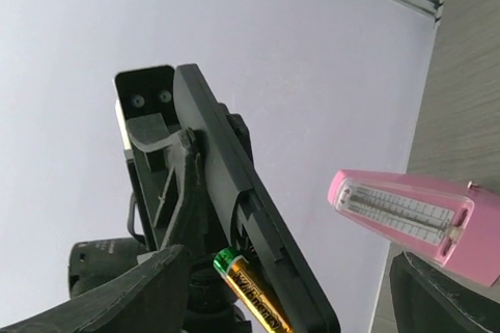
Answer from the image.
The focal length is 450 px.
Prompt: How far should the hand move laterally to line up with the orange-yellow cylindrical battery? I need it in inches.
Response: 0.6 left

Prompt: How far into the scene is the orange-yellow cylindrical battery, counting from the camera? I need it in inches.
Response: 5.8

